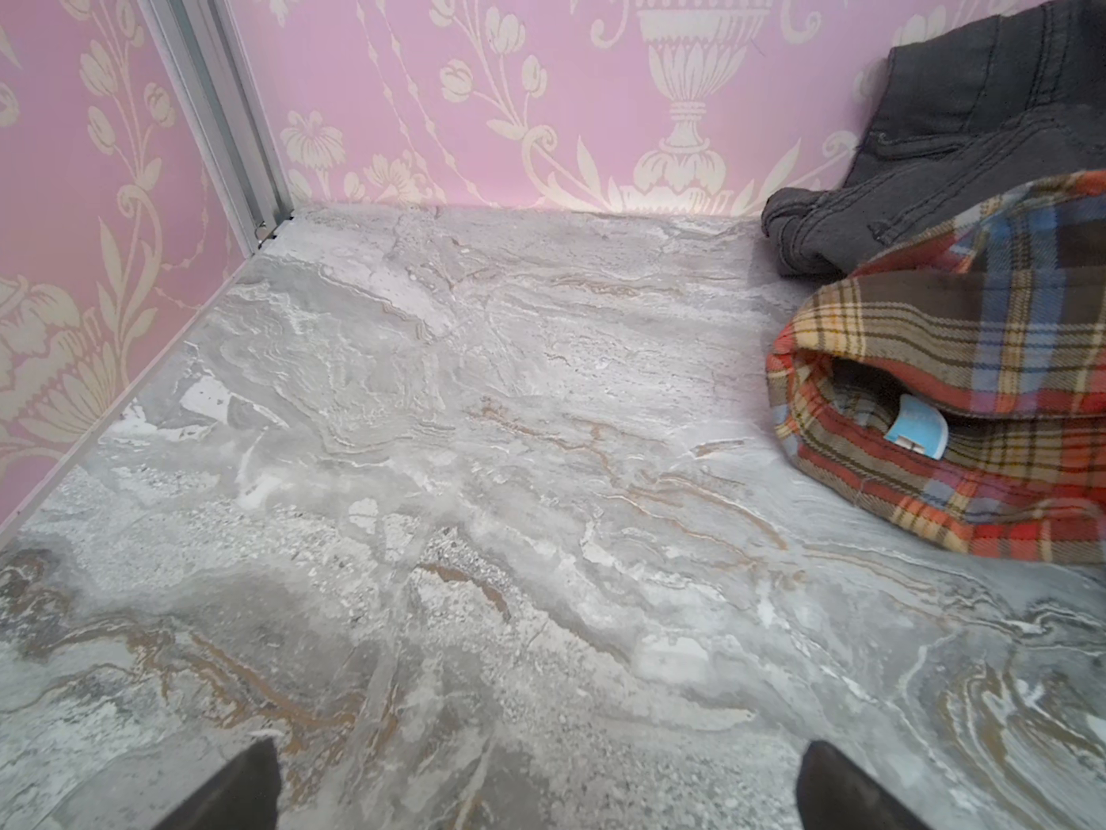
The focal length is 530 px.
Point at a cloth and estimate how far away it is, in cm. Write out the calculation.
Pixel: (1090, 319)
Edges: (1035, 181), (1035, 560)
Size in the image = 560 − 181 = 379 px
Physical size ≈ 12.1 cm
Distance from the camera = focal length × physical size / size in the image = 530 × 12.1 / 379 = 16.9 cm
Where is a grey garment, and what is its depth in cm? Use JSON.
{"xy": [1074, 84], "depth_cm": 29.2}
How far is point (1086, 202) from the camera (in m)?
0.18
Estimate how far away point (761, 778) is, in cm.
14.7
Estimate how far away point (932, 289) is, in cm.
19.7
